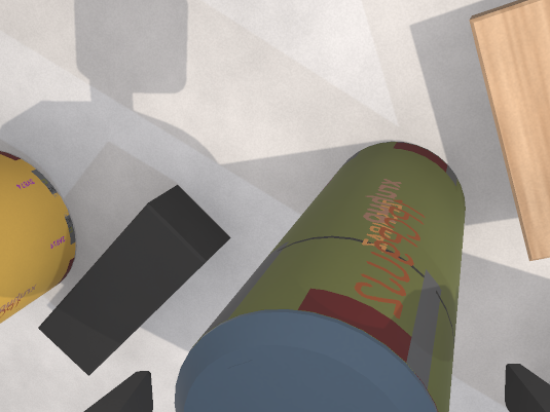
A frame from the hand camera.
The fingertips will meet the can at (339,325) after a gripper-frame move of 0.2 centimeters right, 2.6 centimeters up and 2.9 centimeters back.
The fingertips will meet the spot at (136,154) after a gripper-frame move of 8.3 centimeters left, 4.6 centimeters up and 12.7 centimeters forward.
The fingertips will meet the spot at (472,236) after a gripper-frame move of 5.7 centimeters right, 1.5 centimeters up and 9.6 centimeters forward.
The fingertips will meet the spot at (322,27) after a gripper-frame move of 0.2 centimeters left, 9.4 centimeters up and 9.5 centimeters forward.
Compared with the fingertips, the block at (134,277) sits off to the side by 8.1 centimeters left.
